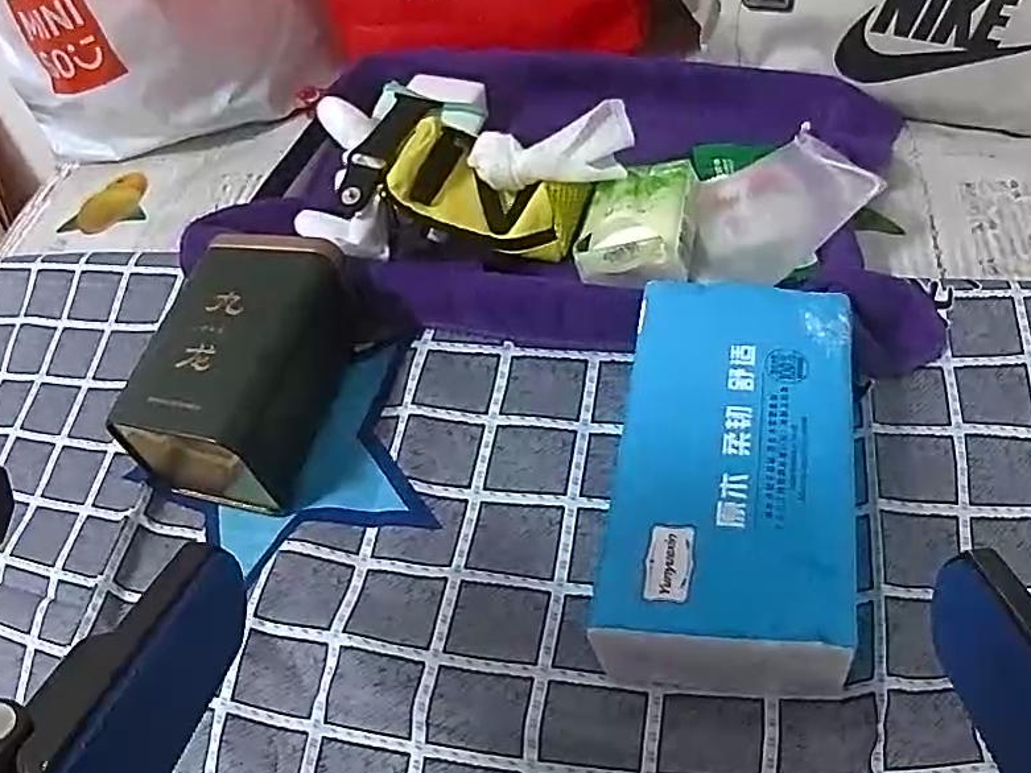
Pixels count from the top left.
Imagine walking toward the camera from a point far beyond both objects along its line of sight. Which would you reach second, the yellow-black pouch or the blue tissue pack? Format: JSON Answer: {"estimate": "the blue tissue pack"}
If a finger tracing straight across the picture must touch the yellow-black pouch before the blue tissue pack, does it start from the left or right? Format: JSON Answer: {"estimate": "left"}
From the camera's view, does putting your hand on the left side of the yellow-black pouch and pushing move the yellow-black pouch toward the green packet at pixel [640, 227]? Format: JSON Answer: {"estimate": "yes"}
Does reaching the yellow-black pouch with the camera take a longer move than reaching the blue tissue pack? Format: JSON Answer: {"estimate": "yes"}
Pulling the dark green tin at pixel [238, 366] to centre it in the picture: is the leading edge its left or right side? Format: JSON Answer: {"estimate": "right"}
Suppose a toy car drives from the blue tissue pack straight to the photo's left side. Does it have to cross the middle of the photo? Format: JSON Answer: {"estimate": "yes"}
